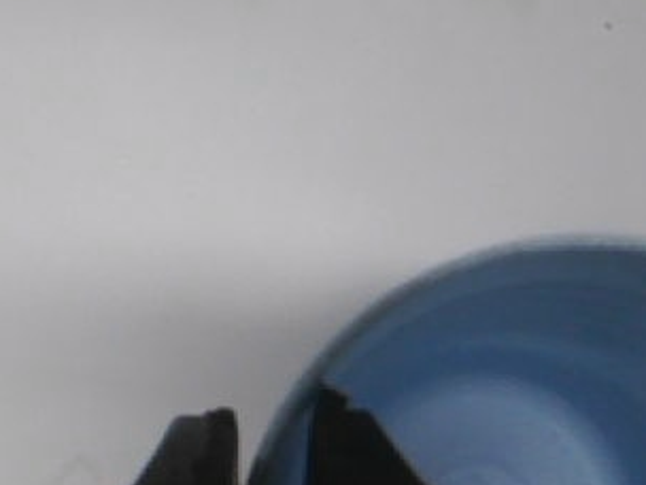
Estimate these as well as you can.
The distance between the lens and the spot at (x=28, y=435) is 18.3 cm.
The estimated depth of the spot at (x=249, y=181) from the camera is 19.1 cm.
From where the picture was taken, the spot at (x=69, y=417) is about 18.4 cm away.
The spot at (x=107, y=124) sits 19.0 cm from the camera.
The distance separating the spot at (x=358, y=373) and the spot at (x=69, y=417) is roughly 5.2 cm.
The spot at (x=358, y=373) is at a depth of 19.0 cm.
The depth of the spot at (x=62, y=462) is 18.3 cm.
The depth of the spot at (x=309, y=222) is 19.2 cm.
